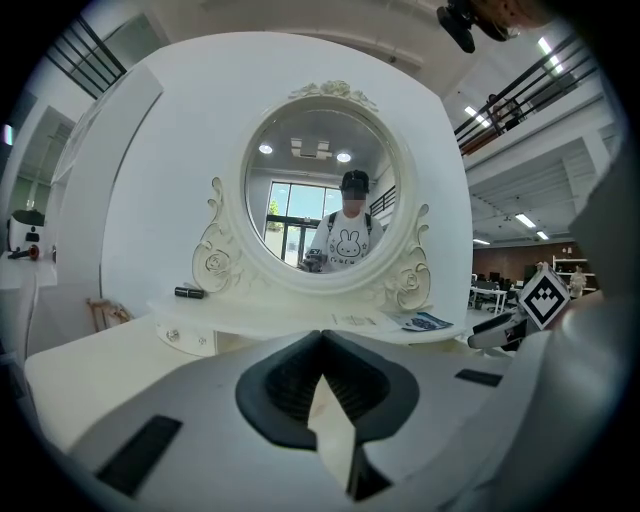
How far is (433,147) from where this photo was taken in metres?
0.436

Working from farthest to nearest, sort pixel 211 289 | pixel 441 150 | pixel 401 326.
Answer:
pixel 441 150 → pixel 211 289 → pixel 401 326

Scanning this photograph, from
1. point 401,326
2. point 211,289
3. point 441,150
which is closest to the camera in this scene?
point 401,326

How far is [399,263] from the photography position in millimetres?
367

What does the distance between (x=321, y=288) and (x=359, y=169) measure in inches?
14.12

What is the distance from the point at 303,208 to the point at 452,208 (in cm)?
54.2

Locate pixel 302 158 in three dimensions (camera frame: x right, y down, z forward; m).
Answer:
(-0.045, -0.278, 0.401)

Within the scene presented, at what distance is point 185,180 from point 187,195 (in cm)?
5.9

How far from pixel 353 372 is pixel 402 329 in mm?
271

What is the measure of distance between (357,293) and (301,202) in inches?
11.03

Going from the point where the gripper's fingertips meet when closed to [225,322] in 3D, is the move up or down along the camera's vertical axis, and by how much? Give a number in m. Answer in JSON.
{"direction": "down", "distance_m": 0.079}

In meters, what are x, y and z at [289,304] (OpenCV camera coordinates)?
(-0.069, 0.125, 0.350)

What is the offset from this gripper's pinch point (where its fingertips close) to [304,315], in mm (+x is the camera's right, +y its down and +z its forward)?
(-39, 92, 224)

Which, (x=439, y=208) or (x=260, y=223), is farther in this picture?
(x=439, y=208)

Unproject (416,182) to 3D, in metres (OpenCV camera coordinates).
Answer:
(0.288, -0.205, 0.371)

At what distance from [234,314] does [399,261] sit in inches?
16.39

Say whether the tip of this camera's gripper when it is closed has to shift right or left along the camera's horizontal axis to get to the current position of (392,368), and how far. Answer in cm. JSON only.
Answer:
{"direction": "right", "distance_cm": 2.5}

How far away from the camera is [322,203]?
1.322ft

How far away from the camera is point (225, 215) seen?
1.111 ft

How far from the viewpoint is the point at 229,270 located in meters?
0.338

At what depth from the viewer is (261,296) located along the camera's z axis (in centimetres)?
34.8

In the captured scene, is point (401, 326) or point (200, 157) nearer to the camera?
point (401, 326)

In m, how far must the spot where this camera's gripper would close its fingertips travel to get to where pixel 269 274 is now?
0.258

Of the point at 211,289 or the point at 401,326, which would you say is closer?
the point at 401,326

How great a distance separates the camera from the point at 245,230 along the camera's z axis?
338mm

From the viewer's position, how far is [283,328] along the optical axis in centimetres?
25.9

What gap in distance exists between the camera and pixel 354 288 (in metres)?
0.350
